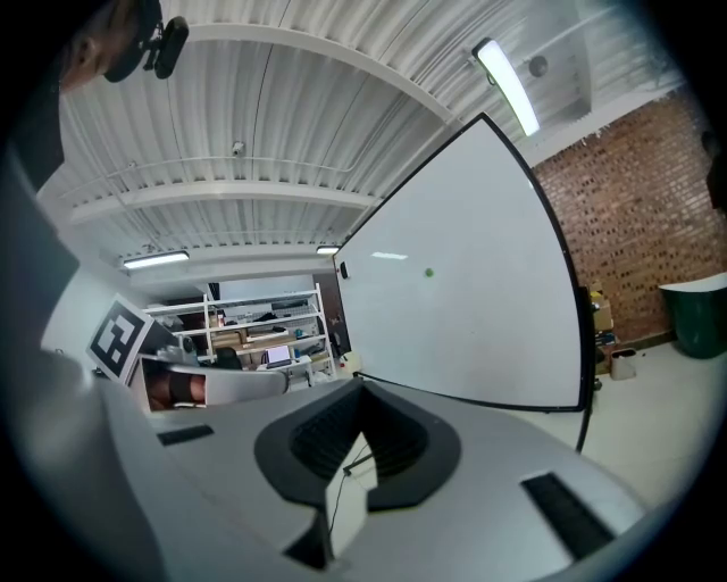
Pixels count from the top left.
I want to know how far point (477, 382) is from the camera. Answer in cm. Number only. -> 47.8
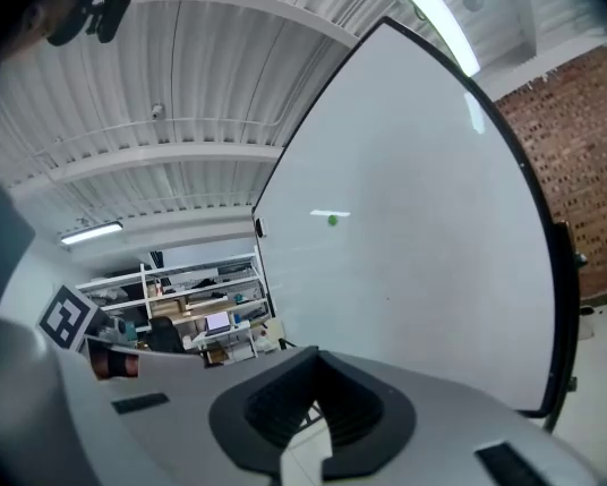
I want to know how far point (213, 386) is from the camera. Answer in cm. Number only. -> 5.6
